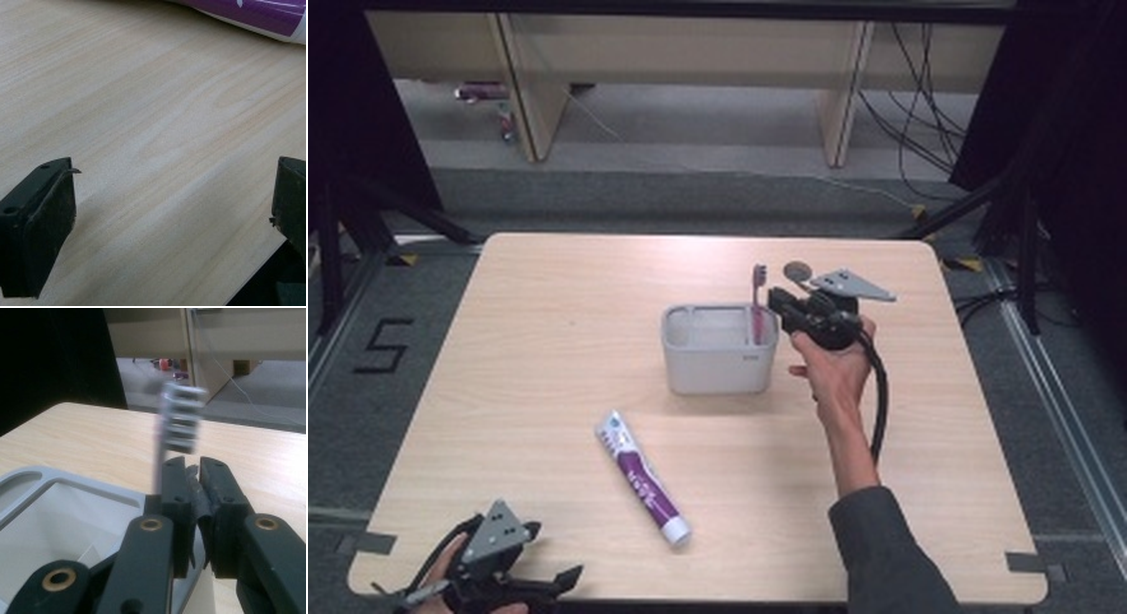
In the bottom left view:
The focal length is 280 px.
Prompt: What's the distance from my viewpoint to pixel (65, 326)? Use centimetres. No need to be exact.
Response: 113 centimeters.

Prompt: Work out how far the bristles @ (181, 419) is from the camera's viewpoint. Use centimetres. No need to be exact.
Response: 10 centimeters.

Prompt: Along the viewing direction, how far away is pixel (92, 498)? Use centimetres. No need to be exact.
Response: 18 centimeters.

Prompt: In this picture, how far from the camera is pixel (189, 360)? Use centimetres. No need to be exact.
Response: 165 centimeters.

